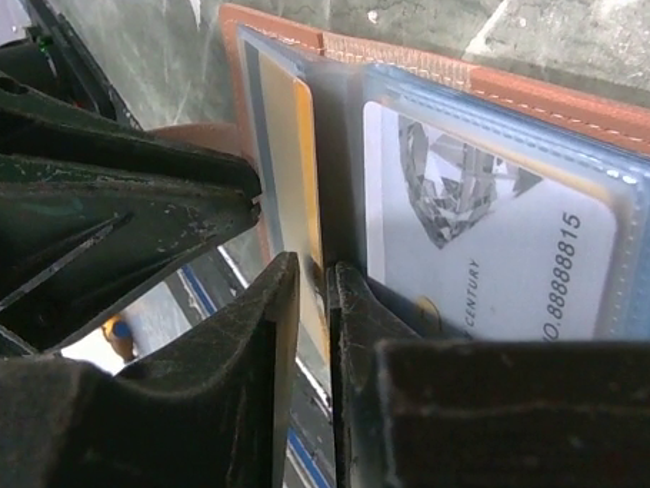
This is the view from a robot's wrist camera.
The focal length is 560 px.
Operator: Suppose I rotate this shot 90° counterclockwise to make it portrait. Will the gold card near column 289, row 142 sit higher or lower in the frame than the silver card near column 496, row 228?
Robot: Lower.
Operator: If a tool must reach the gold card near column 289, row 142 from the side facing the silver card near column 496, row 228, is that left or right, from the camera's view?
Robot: Right.
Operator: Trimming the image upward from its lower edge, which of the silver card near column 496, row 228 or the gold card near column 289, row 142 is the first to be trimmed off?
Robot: The silver card.
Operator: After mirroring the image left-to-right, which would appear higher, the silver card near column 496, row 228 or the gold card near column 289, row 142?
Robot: The gold card.
